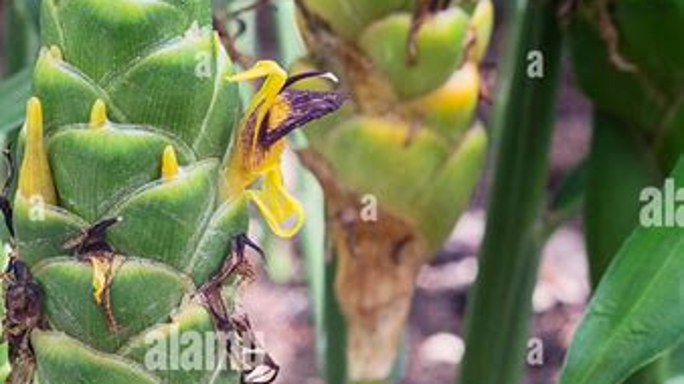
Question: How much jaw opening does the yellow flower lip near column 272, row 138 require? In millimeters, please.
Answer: 16 millimeters

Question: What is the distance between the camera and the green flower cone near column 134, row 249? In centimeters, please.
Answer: 40.4 centimeters

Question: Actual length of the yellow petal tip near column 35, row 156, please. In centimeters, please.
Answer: 1.5 centimeters

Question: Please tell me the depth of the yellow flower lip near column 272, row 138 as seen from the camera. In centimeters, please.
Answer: 41.0 centimeters

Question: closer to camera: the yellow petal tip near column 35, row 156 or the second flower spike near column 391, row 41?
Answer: The yellow petal tip

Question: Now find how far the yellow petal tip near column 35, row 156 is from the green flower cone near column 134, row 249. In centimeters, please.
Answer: 2.1 centimeters

